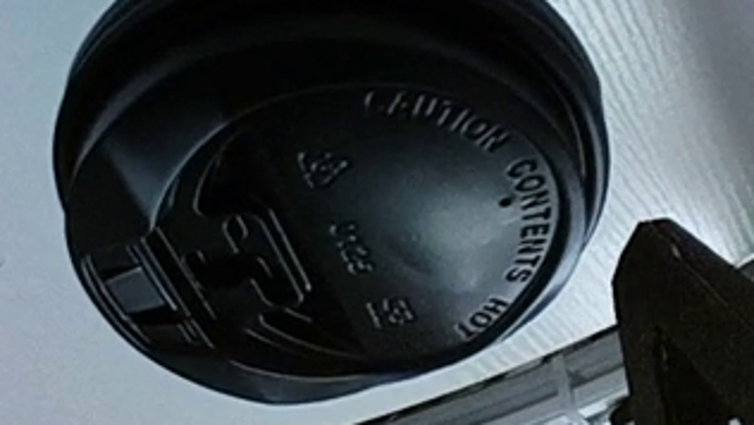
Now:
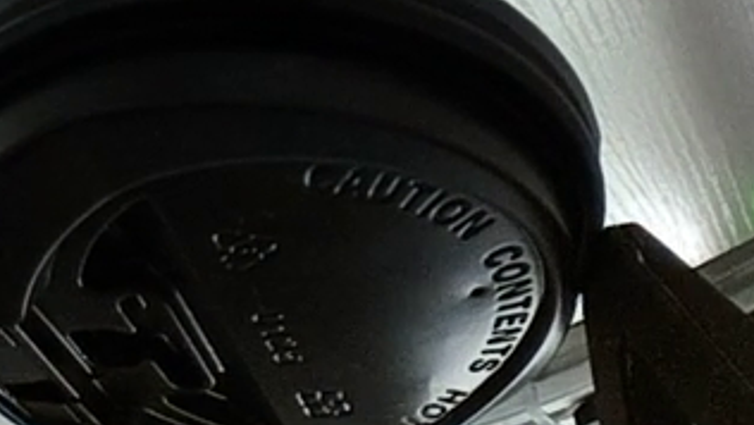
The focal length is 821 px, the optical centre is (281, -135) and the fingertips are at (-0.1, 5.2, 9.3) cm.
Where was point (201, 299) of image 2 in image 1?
[290, 219]
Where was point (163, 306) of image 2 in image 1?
[260, 227]
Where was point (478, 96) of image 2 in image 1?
[497, 53]
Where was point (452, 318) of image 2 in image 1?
[487, 225]
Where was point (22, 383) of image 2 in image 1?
[142, 310]
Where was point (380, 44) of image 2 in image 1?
[426, 13]
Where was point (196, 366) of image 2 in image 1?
[288, 282]
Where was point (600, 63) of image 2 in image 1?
[620, 76]
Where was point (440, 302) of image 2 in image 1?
[476, 210]
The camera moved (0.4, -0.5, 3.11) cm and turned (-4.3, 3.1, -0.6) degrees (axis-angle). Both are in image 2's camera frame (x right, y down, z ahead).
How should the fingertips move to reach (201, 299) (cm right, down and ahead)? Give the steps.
Same point in image 1: (290, 219)
Lens distortion: too large to triangulate
Estimated depth ≈ 7.6 cm
Right of the camera ≈ -0.8 cm
Down from the camera ≈ 4.5 cm
From the fingertips = (right, down, depth) - fingertips = (-0.8, 4.5, 7.6) - (-0.1, 5.2, 9.3) = (-0.7, -0.7, -1.7) cm
Between the fingers? maybe
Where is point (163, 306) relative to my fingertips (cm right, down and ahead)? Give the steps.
Same point in image 1: (260, 227)
Lens distortion: too large to triangulate
Estimated depth ≈ 7.7 cm
Right of the camera ≈ -1.2 cm
Down from the camera ≈ 4.6 cm
From the fingertips = (right, down, depth) - fingertips = (-1.2, 4.6, 7.7) - (-0.1, 5.2, 9.3) = (-1.1, -0.6, -1.6) cm
Between the fingers? maybe
